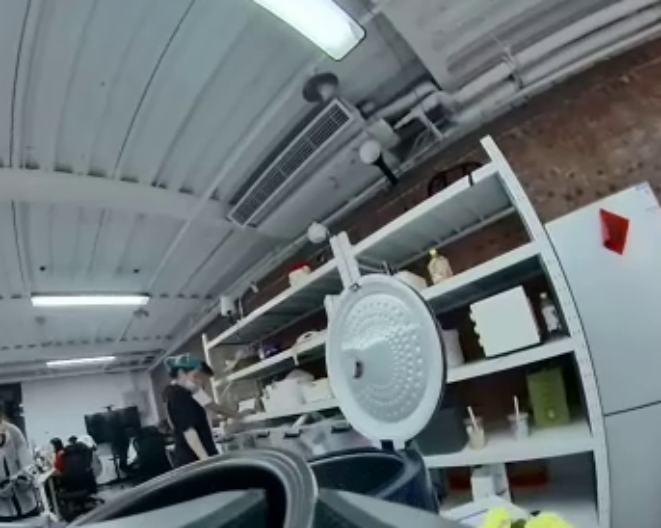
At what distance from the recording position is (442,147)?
2124mm

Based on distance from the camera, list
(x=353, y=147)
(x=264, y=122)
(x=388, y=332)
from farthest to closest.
(x=353, y=147) > (x=264, y=122) > (x=388, y=332)

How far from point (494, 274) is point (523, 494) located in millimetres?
1226

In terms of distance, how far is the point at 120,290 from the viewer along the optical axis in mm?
3027

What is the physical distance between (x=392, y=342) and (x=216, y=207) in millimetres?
2366

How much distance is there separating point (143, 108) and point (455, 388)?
8.583 ft

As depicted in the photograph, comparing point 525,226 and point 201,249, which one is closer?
point 525,226

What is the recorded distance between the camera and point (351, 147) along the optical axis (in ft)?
6.553

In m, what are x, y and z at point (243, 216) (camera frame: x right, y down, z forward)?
(-0.696, -0.406, 2.375)

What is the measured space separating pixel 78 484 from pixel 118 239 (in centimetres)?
349.0

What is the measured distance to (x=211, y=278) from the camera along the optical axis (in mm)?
3663

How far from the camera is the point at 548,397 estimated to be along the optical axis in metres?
1.164

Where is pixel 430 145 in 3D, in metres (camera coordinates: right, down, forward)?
(0.707, -0.855, 2.094)

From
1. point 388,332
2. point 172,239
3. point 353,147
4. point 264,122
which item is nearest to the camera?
point 388,332

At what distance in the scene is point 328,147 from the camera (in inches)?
79.69

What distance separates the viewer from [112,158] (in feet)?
5.539

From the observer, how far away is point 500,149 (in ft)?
6.314

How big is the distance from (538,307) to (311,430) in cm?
149.9

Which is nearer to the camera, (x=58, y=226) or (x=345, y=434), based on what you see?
(x=345, y=434)

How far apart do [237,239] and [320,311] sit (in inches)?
49.27

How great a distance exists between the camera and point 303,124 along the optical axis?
2.069 meters

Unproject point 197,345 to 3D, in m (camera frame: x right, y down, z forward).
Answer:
(-2.113, 1.231, 4.174)

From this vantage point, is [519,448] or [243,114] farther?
[243,114]
